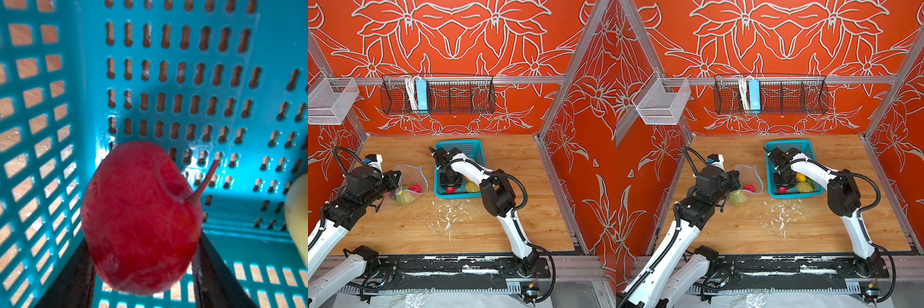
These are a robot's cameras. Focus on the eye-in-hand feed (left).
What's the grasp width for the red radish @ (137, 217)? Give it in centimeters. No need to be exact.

Approx. 5 cm

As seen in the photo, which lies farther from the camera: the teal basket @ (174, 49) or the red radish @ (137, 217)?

The teal basket

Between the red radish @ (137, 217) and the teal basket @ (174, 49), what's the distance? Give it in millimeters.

Approx. 72 mm

